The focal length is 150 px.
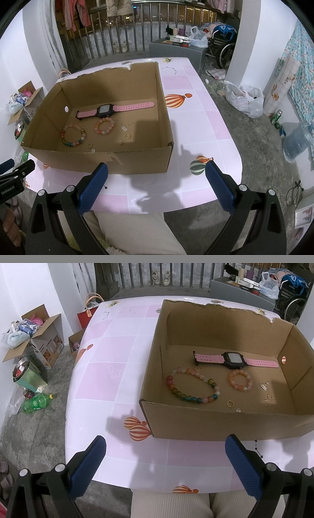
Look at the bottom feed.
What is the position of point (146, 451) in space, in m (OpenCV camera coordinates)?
(-0.017, 0.092, 0.217)

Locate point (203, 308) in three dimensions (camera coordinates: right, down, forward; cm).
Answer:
(8.8, -16.1, 24.9)

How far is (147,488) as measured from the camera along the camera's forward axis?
0.185 meters

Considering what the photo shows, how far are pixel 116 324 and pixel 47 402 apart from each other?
0.803 metres

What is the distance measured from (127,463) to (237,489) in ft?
0.580

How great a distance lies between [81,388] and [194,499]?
307 mm

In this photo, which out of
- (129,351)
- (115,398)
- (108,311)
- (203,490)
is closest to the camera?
(203,490)

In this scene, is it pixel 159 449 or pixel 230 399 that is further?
pixel 230 399

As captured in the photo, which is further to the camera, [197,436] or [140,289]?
[140,289]

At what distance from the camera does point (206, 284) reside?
1771mm

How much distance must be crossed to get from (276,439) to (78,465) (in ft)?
0.974

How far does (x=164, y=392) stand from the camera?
267 mm

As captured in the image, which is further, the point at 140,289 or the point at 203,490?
the point at 140,289

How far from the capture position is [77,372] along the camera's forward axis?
1.066ft

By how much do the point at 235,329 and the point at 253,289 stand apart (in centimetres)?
103.7

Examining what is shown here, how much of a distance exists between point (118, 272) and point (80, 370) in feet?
7.599

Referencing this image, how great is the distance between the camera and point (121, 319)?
43.8cm

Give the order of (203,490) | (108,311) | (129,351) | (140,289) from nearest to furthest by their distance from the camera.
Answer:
1. (203,490)
2. (129,351)
3. (108,311)
4. (140,289)

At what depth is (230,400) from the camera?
24.8 cm

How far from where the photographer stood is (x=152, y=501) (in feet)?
0.651

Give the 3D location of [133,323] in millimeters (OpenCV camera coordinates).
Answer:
(-72, -203, 417)

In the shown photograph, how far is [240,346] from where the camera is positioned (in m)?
0.302

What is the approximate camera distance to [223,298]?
99.4cm
